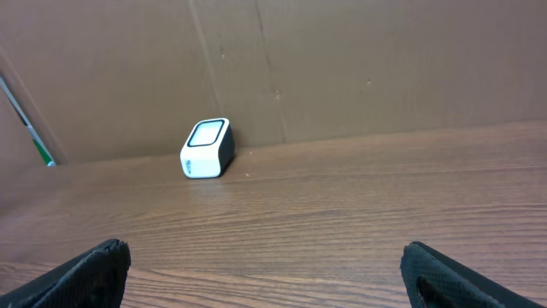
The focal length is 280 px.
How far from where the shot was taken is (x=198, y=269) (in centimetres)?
35.3

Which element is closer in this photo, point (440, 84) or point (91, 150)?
point (440, 84)

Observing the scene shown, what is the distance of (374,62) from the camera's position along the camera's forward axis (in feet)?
1.753

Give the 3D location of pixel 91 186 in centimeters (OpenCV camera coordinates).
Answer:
(-43.9, 8.3, 67.2)

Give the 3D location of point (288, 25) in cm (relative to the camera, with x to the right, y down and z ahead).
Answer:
(3.4, -25.1, 54.4)

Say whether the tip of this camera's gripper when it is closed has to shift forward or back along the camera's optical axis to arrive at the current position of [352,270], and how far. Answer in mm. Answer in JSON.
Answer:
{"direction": "forward", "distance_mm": 207}

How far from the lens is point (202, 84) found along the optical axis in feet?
2.143

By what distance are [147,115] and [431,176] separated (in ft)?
2.211

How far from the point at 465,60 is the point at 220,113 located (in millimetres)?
513

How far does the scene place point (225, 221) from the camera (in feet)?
1.421

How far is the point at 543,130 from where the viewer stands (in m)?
0.469

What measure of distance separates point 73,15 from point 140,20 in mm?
193

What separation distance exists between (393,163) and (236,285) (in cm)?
32.5

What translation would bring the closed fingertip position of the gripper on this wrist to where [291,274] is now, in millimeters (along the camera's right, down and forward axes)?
(23, 103, 220)

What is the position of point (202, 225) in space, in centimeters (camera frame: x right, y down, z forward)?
(-10.8, 11.4, 43.4)

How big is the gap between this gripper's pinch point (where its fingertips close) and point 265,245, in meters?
0.284

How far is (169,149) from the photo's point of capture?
77.6cm

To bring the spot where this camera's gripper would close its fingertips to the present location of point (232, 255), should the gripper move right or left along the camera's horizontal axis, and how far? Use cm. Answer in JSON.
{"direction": "left", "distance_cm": 5.0}

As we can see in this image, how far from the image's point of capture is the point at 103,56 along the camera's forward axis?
695 millimetres

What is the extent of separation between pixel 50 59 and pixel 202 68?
1.523 feet

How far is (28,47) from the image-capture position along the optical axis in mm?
752

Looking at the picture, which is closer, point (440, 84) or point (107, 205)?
point (440, 84)

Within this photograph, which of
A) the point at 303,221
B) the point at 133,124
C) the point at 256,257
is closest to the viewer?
the point at 256,257

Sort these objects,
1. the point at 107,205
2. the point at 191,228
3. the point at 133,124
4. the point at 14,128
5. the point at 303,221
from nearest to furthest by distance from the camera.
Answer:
the point at 303,221 → the point at 191,228 → the point at 107,205 → the point at 133,124 → the point at 14,128

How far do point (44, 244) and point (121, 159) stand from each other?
0.360 metres

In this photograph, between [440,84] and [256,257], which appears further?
[440,84]

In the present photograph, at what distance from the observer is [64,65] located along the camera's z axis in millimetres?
748
